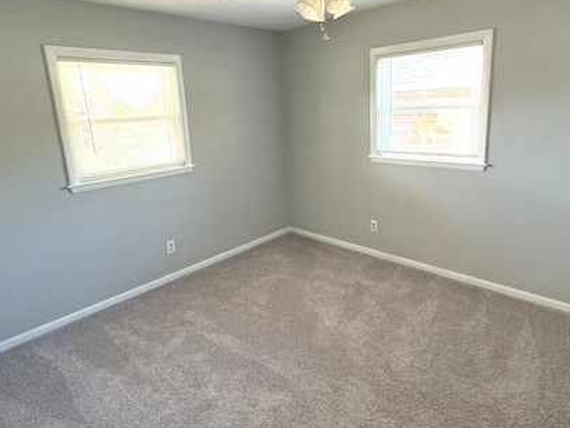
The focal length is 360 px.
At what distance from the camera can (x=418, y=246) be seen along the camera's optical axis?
3.38 meters

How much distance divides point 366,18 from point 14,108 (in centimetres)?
288

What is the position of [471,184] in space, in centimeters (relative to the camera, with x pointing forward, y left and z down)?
(289, -153, -26)

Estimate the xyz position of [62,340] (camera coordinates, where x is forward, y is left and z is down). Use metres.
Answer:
(2.71, 1.58, 0.88)

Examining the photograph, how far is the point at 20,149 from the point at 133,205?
899 mm

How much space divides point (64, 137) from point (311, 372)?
2.36m

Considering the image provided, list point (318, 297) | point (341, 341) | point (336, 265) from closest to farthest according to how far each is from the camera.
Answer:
point (341, 341)
point (318, 297)
point (336, 265)

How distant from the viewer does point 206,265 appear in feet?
12.3

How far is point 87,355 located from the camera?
253 cm

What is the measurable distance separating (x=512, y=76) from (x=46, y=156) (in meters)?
3.42

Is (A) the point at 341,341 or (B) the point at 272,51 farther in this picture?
(B) the point at 272,51

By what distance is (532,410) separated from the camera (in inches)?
75.4

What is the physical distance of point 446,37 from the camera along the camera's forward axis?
2.69 m

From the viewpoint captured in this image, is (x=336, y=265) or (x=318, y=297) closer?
(x=318, y=297)

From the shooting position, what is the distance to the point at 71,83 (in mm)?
2625

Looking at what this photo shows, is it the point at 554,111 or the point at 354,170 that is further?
the point at 354,170

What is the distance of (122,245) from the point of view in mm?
3115

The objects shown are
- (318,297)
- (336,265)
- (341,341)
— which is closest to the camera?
(341,341)

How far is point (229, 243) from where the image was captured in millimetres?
3956

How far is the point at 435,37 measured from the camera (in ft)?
9.04

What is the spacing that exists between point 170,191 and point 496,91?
2833 millimetres

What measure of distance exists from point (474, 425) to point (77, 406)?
2.09 metres

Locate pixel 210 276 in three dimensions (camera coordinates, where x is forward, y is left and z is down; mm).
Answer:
(3530, 705, 577)
